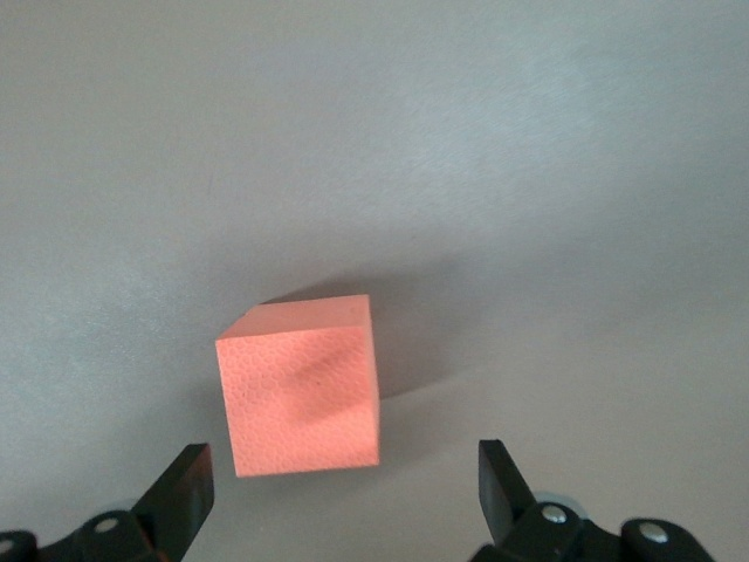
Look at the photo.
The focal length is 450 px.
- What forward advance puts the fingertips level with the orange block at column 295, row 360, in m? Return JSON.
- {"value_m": 0.013}
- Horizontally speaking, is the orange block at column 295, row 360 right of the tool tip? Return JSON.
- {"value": false}
